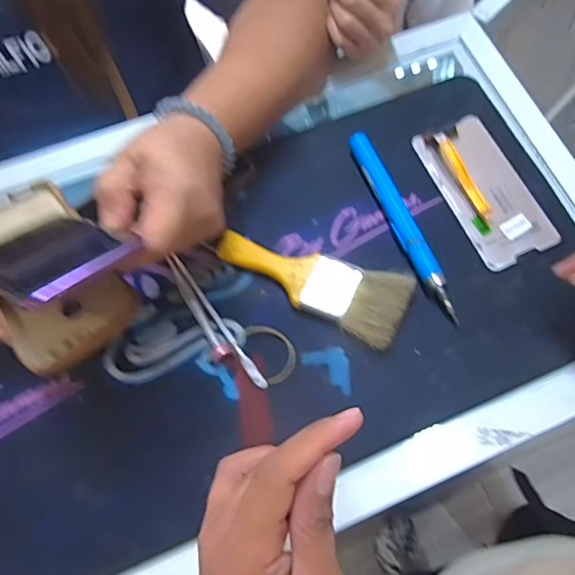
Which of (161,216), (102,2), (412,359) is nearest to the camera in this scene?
(161,216)

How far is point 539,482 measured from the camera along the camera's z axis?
1365 mm

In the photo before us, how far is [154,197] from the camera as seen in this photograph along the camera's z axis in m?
0.35

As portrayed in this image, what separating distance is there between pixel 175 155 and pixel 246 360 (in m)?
0.16

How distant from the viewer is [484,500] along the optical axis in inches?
50.75

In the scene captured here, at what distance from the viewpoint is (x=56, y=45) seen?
21.03 inches

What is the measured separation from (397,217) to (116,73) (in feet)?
1.09

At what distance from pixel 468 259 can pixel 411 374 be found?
110 millimetres

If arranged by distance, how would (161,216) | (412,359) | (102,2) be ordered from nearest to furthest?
(161,216) → (412,359) → (102,2)

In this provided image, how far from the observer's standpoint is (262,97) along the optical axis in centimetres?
44.8

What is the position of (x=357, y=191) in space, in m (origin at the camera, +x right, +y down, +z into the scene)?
(0.065, -0.085, 0.468)

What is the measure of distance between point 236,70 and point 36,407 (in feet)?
0.99

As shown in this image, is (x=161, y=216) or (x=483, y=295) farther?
(x=483, y=295)

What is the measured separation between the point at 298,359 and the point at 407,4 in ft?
1.39

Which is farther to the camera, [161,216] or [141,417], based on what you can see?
[141,417]

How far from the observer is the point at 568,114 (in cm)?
120.3

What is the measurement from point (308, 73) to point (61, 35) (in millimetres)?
236

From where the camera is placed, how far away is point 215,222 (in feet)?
1.28

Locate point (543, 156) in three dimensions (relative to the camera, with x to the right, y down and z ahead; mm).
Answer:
(237, -121, 457)

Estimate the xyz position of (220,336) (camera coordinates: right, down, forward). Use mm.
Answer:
(-48, 38, 431)

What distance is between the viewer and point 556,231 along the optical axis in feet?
1.38

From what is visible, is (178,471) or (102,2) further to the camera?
(102,2)

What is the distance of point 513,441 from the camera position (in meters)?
0.37
